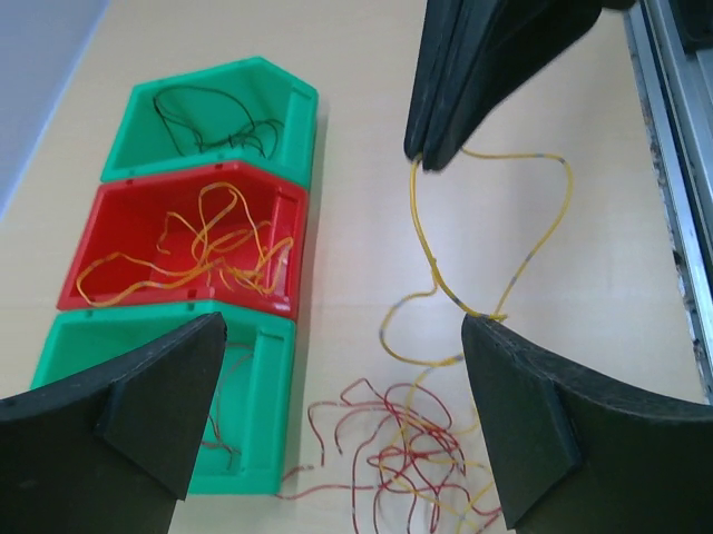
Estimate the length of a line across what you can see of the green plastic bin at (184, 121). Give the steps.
Physical size: about 18.4 cm
Edges: (124, 117), (315, 124)
Size in pixels = sqrt((315 - 124)^2 + (124 - 117)^2) = 191 px
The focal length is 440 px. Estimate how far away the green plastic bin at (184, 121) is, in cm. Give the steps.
Distance from the camera = focal length * physical size / size in pixels = 440 * 18.4 / 191 = 42.4 cm
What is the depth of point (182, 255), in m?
0.42
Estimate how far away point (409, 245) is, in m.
0.36
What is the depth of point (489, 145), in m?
0.39
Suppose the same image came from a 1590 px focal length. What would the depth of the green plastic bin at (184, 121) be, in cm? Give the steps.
Distance from the camera = focal length * physical size / size in pixels = 1590 * 18.4 / 191 = 153.2 cm
